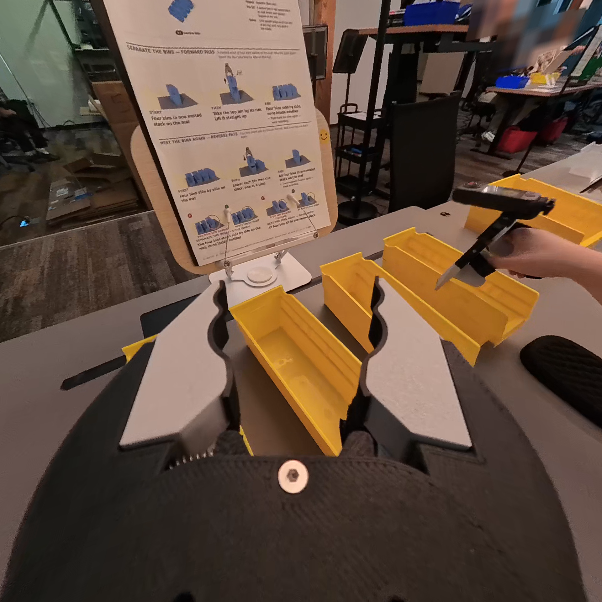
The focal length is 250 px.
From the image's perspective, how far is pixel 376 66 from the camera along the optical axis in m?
1.603

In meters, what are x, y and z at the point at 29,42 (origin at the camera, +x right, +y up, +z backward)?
(-4.253, 4.047, -3.954)

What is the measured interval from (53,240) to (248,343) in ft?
8.704

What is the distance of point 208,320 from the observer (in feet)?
0.327

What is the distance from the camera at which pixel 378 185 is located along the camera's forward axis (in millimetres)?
2871

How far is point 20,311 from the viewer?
154.7 centimetres

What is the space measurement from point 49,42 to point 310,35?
16.696 ft

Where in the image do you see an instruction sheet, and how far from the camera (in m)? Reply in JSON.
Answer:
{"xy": [228, 130], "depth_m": 0.399}

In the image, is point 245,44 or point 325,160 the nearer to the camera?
point 245,44

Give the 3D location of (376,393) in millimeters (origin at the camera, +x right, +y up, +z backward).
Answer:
(21, -26, -71)

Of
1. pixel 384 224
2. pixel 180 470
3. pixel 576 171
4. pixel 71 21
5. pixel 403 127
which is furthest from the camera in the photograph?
pixel 71 21

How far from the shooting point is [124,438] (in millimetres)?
61

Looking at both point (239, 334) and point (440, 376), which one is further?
point (239, 334)

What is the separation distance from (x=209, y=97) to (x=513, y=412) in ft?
2.218

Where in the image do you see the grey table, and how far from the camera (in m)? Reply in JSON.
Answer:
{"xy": [65, 365], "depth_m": 0.462}

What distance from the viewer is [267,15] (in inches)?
15.06

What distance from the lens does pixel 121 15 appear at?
30.2 cm

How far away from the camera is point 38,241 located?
6.945ft

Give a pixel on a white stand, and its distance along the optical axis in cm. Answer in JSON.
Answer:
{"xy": [293, 273], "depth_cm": 64.7}

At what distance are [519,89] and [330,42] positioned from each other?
257.7 centimetres
